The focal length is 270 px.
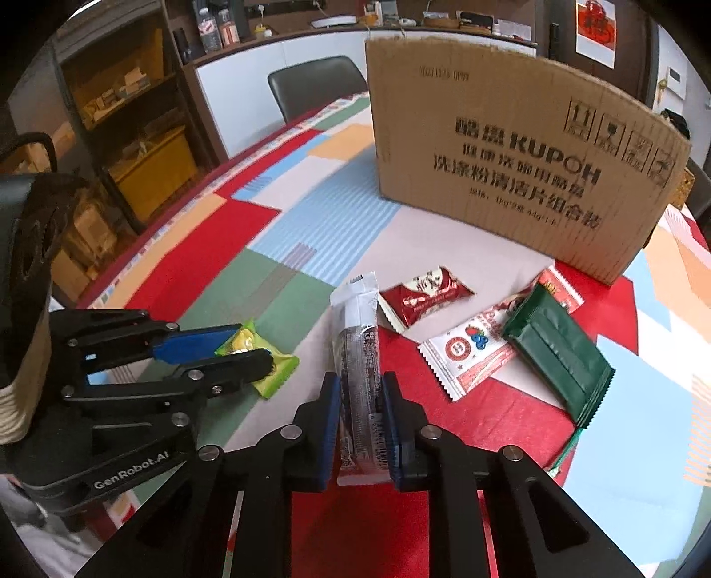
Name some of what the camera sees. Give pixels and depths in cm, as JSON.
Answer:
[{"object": "dark green packet", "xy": [560, 351], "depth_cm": 12.7}, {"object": "cardboard box", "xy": [511, 155], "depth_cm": 14.0}, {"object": "long white-and-dark snack bar", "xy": [357, 355], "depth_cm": 12.3}, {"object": "white strawberry wrapper", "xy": [461, 355], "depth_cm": 14.5}, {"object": "red packet", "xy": [422, 296], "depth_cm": 15.9}]

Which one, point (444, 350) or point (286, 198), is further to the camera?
point (286, 198)

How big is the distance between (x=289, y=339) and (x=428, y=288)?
9.4cm

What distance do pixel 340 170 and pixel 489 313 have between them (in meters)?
0.232

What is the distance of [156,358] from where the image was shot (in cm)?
11.4

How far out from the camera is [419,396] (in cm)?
14.4

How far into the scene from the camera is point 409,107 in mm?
151

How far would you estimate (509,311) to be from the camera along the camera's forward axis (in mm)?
153

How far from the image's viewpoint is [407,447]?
0.074 m

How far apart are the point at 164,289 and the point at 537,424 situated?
320 mm

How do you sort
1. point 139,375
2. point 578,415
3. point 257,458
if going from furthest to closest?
point 139,375
point 578,415
point 257,458

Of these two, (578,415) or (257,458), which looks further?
(578,415)

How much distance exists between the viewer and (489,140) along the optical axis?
0.461ft

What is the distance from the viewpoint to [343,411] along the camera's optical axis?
4.50 inches

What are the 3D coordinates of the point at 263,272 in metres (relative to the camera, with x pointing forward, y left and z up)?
(0.211, 0.077, 0.027)

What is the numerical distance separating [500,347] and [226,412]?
0.170m

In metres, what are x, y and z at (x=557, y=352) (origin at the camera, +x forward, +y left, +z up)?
(0.127, -0.115, -0.027)

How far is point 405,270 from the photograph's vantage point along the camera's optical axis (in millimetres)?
194
